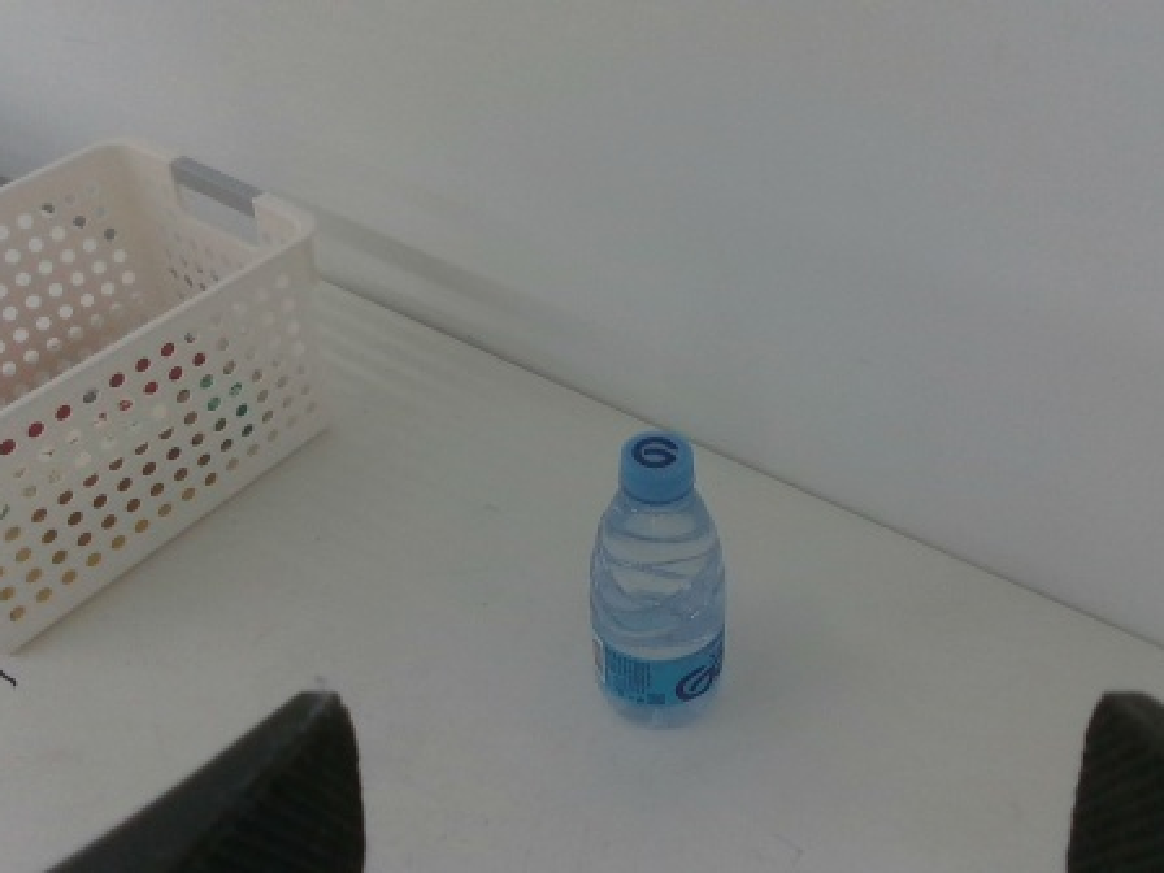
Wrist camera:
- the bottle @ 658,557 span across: 60mm
